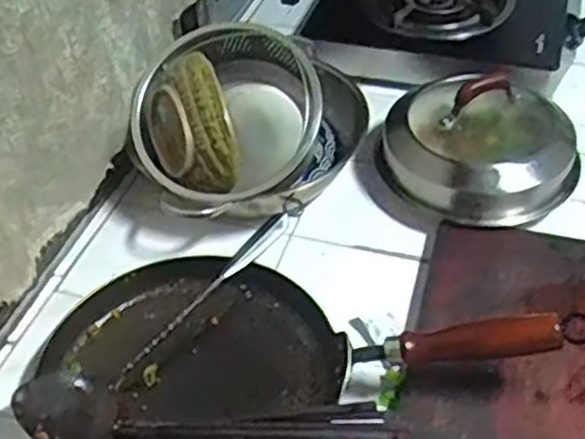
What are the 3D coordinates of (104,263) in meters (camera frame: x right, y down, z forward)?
(-0.211, 0.049, 0.864)

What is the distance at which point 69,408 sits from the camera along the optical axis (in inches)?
27.70

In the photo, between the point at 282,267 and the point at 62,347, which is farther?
the point at 282,267

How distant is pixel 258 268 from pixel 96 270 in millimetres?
190

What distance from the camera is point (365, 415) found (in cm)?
65.7

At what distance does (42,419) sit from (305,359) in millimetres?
248

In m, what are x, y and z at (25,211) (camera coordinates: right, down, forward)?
(-0.268, -0.008, 0.775)

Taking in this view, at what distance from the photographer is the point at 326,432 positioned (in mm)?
659

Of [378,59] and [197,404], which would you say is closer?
[197,404]

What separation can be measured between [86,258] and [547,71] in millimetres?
632

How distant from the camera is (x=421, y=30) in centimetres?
106.6

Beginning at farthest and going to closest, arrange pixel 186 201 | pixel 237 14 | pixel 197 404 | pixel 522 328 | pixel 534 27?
pixel 237 14, pixel 534 27, pixel 186 201, pixel 197 404, pixel 522 328

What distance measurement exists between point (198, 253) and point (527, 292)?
14.21 inches

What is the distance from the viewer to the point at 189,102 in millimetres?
802

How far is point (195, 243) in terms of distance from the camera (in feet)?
2.850

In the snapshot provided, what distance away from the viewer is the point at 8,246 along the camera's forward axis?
696 mm

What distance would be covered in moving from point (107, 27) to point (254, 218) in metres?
0.263

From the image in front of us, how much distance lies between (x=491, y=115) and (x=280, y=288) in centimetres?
35.9

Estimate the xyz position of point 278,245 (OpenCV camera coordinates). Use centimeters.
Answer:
(-1.6, 2.9, 86.7)

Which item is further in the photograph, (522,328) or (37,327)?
(37,327)

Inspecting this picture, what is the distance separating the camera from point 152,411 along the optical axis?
0.736 metres

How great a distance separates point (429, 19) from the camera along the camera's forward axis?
3.565ft

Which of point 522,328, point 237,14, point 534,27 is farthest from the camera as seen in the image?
point 237,14
